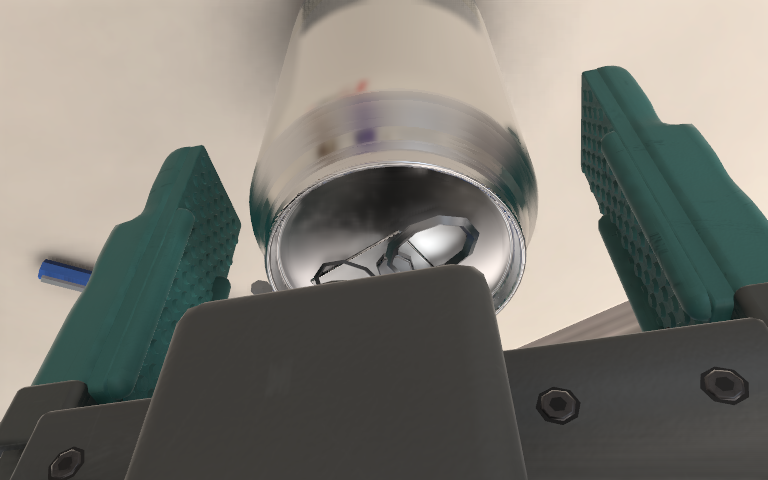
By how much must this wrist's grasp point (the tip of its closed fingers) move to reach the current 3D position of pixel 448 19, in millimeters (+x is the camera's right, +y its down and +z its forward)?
(13, -33, -7)

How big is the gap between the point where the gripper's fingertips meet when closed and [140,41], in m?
0.121

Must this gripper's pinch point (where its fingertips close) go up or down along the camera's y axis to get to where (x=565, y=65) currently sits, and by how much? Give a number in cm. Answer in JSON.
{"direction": "up", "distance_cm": 4.3}

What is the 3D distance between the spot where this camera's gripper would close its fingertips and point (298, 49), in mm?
37

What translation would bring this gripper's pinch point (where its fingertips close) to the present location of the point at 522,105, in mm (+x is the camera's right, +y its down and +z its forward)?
(52, -31, 79)

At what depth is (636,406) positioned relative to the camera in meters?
0.065

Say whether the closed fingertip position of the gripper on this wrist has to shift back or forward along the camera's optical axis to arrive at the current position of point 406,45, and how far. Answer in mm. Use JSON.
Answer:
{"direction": "back", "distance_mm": 26}

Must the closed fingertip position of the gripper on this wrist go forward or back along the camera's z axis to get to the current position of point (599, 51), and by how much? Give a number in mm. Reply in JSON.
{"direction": "forward", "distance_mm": 64}

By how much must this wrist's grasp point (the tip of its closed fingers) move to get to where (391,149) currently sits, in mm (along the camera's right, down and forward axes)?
(-2, 6, -46)

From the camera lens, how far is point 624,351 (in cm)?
7.1

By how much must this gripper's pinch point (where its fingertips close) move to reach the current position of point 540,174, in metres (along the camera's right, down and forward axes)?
(0.065, -0.006, 0.101)

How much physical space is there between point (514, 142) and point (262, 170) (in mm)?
53

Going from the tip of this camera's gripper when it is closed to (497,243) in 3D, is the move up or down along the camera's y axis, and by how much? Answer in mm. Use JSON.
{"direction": "down", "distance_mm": 23}

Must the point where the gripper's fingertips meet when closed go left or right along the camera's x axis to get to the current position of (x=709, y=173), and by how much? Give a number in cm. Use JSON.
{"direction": "right", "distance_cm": 5.4}

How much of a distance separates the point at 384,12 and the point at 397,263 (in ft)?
0.210

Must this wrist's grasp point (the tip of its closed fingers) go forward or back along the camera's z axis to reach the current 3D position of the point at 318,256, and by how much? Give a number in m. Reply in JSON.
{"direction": "back", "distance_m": 0.030}

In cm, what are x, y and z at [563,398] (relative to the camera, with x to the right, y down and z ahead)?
(2.0, 1.8, 6.7)

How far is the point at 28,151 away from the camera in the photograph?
24.8 cm

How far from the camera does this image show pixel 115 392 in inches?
3.91

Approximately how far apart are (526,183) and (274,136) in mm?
54
